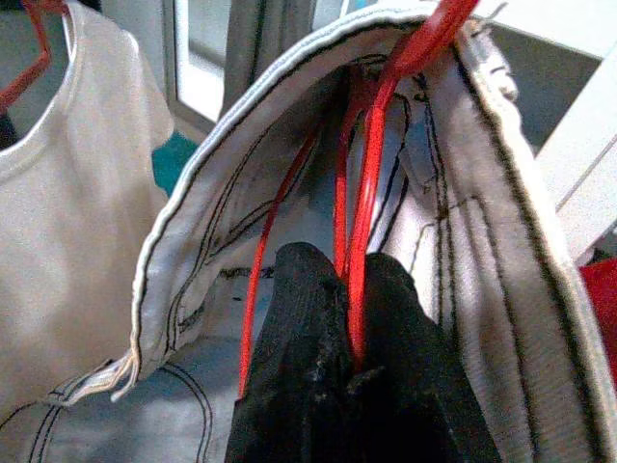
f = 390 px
distance camera the surface at (x=67, y=195)
Answer in cm. Roughly is fine. Spell it out.
Answer: thirty-two centimetres
Is the surface at (x=381, y=18) more in the foreground than the surface at (x=182, y=199)? True or false?
Answer: true
Seen from the camera, which is farther off, the surface at (x=496, y=314) or the surface at (x=165, y=291)?
Answer: the surface at (x=165, y=291)
Between the surface at (x=480, y=335) and the surface at (x=259, y=204), what's closest to the camera?
Answer: the surface at (x=480, y=335)
What's the length of the vector from the surface at (x=259, y=204) to the surface at (x=480, y=335)? Answer in cm. Roughly is fine. Spell it out.
Answer: eight centimetres
How much distance lies between the surface at (x=381, y=18) and the surface at (x=67, y=195), point to point? Answer in cm. Roughly is fine. Spell it out.
Answer: thirty-three centimetres
